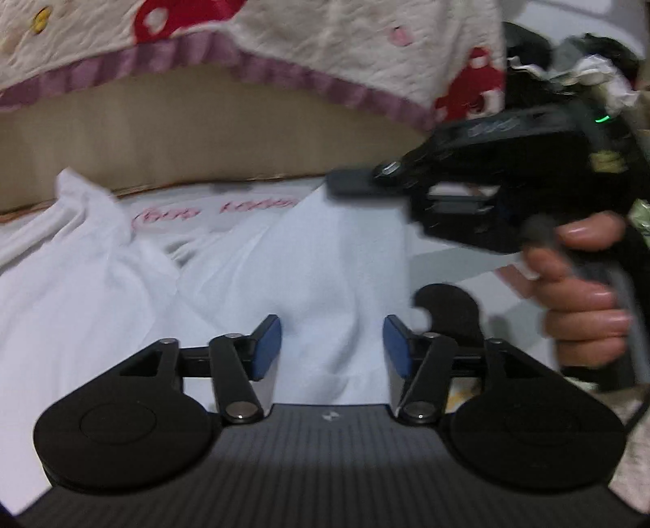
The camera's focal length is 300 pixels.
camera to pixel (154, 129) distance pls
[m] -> about 0.379 m
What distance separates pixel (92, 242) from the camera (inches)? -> about 11.5 in
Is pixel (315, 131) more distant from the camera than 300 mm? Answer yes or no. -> yes
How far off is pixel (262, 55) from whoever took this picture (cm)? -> about 36.8 cm
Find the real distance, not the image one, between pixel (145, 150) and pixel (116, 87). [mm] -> about 115 mm
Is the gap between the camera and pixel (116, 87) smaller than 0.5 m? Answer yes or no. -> yes
